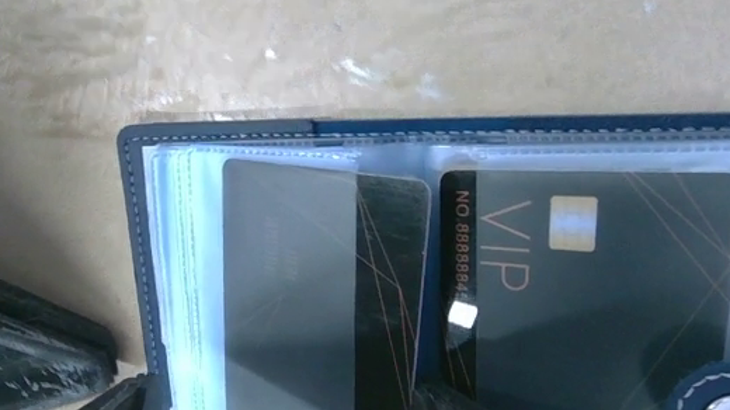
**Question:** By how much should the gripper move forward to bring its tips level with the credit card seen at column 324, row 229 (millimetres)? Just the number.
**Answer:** 20

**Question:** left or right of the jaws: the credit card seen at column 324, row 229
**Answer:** right

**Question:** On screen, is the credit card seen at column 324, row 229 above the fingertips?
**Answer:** yes

